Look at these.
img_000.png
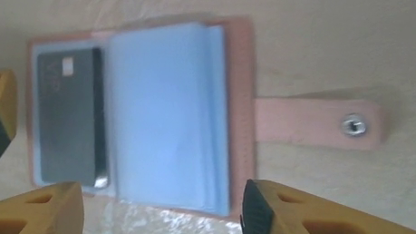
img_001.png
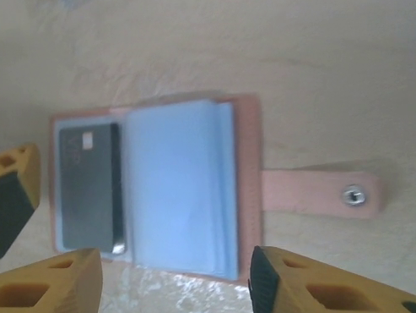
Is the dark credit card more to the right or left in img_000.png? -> left
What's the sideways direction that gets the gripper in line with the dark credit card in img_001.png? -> left
